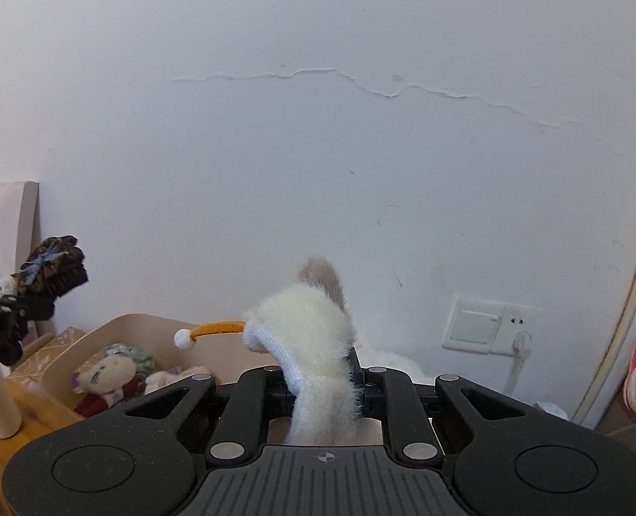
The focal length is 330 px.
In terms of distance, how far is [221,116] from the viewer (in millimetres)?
411

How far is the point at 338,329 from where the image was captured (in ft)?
0.350

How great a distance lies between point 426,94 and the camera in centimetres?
38.1

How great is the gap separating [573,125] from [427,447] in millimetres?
546

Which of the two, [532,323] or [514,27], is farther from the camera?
[532,323]

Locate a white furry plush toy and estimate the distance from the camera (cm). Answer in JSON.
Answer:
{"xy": [311, 328], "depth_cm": 10.4}

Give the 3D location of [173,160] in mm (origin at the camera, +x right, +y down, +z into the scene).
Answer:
(-214, -145, 432)

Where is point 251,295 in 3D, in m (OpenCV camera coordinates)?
(-0.100, 0.055, 0.478)

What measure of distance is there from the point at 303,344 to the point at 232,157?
385 millimetres

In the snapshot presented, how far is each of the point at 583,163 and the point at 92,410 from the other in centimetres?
74.8

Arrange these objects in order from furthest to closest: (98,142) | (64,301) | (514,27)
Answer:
(64,301) > (98,142) > (514,27)

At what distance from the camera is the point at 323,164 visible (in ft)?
1.379

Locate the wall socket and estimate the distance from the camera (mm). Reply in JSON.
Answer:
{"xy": [486, 328], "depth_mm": 459}

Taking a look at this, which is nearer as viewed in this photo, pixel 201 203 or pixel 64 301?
pixel 201 203

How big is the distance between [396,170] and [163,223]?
13.76 inches

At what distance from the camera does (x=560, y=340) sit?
1.501 ft

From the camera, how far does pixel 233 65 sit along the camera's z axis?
1.274 ft

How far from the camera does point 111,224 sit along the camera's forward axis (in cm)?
46.5

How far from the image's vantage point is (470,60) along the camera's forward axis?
0.358m
